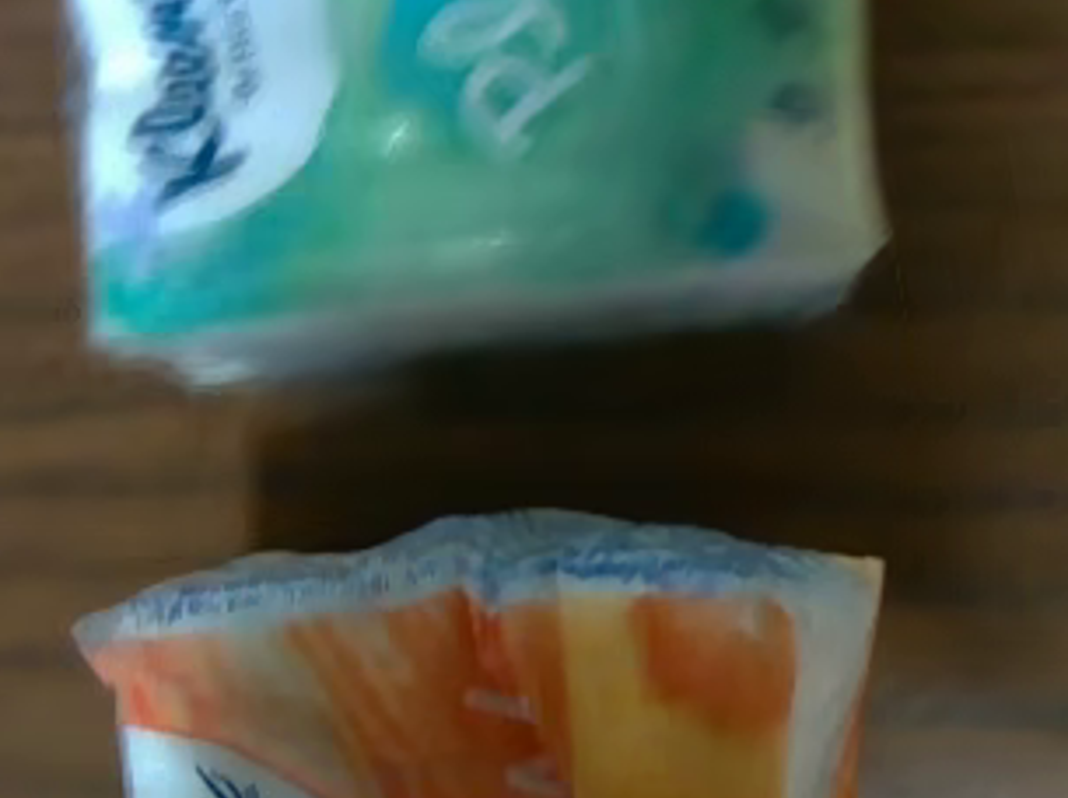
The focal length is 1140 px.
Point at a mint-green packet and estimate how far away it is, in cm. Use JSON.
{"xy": [477, 113], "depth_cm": 9.9}
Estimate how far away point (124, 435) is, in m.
0.131
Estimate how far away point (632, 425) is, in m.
0.129
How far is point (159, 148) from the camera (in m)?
0.101
